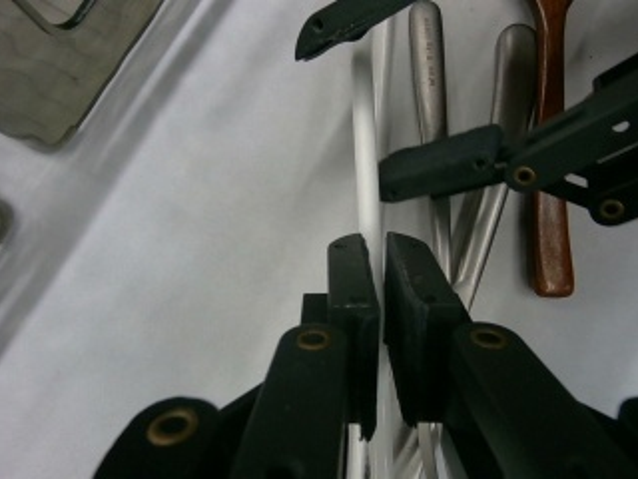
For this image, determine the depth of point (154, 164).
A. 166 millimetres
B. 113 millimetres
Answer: A
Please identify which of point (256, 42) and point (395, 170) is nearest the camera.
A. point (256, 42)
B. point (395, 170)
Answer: B
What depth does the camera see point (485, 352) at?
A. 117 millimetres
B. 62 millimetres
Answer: B
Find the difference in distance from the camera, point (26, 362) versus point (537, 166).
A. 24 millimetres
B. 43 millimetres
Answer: B
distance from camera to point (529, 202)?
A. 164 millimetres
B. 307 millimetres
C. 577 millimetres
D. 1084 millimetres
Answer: A
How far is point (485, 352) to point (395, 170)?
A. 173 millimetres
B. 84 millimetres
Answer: B
